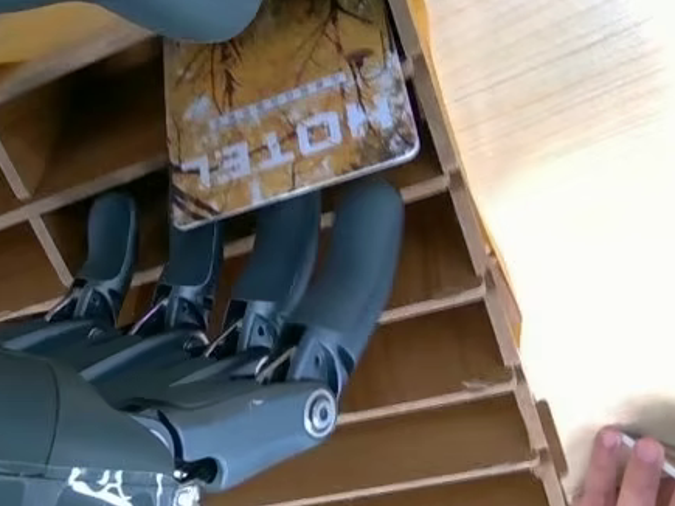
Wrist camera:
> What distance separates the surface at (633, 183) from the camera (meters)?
0.289 m
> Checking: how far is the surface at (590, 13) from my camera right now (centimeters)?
23.4 cm
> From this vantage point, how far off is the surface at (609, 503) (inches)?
16.3 in
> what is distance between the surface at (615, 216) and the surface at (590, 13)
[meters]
0.098 m
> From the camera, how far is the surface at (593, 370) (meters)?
0.382 m
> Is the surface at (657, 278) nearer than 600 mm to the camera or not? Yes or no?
yes
